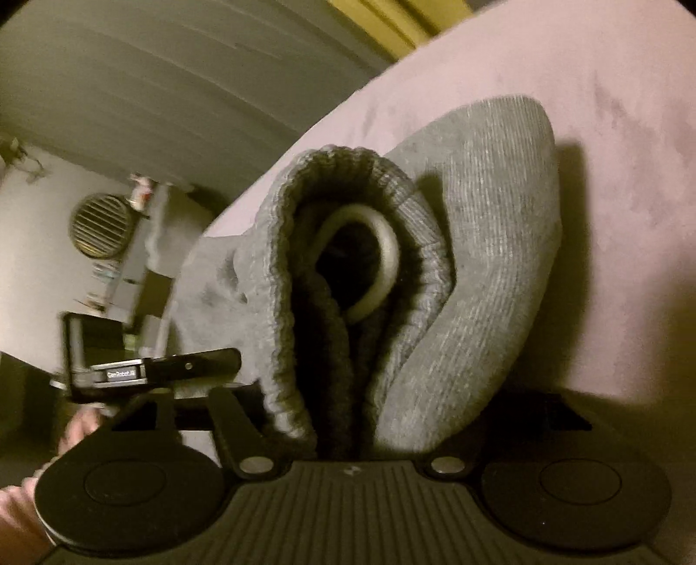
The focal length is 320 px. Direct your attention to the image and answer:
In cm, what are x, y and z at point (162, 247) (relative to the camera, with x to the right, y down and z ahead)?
(-97.1, -26.9, 141.1)

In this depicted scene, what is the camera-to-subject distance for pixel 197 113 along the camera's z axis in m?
1.108

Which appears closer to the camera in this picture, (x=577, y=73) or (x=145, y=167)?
(x=577, y=73)

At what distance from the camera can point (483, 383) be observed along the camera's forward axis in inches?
2.86

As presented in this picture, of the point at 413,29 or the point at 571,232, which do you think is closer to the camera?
the point at 571,232

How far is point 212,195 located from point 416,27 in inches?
56.70

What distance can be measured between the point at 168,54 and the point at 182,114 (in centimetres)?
33.0

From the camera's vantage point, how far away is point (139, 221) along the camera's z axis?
1654 mm

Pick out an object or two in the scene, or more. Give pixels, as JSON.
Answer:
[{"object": "blanket", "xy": [631, 174]}, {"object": "pants", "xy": [479, 260]}]

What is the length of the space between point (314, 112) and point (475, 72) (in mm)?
1092

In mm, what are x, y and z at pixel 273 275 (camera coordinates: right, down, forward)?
(-22, -7, 86)

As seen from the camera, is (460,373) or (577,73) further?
(577,73)

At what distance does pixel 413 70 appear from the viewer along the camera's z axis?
295 mm

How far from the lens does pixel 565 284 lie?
11.7 centimetres

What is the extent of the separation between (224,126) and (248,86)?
0.899ft

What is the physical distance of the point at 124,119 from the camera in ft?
3.590

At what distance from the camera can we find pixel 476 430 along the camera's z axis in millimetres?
70

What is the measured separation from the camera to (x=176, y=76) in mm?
906
